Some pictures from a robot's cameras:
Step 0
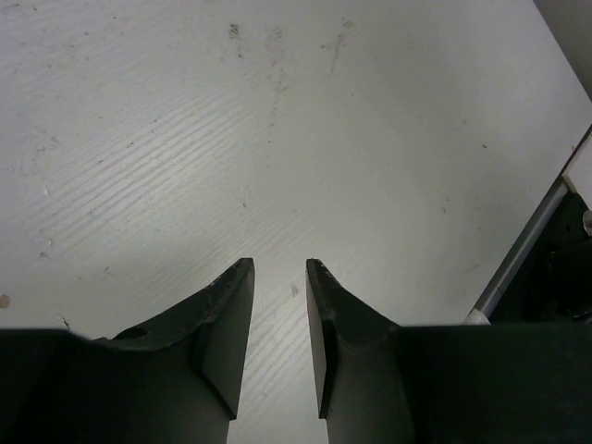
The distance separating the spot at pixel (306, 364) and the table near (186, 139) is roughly 151 millimeters.
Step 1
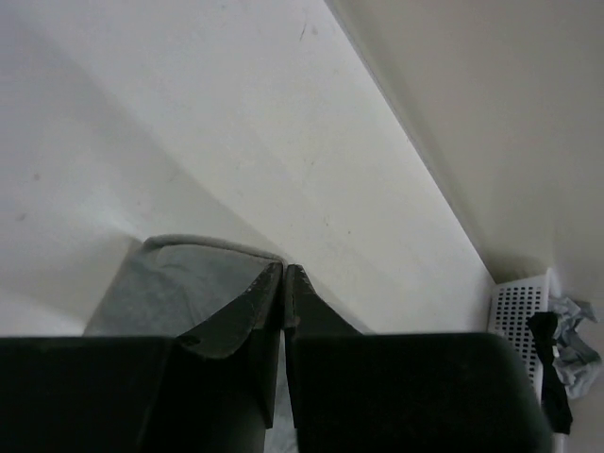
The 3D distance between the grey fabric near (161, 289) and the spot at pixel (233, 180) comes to 104 millimeters.
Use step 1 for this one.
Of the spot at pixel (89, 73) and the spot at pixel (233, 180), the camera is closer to the spot at pixel (89, 73).
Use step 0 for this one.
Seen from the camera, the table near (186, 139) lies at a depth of 207 millimeters.
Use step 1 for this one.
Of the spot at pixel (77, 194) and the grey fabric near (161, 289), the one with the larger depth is the grey fabric near (161, 289).
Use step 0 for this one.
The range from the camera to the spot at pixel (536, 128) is 379 millimeters.
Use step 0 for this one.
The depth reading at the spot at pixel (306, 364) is 218 millimeters.
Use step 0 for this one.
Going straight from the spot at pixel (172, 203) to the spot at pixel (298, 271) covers 85 millimeters.
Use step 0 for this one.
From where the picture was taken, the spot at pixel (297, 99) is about 247 millimeters away.
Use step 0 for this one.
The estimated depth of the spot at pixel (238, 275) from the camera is 125 millimeters.
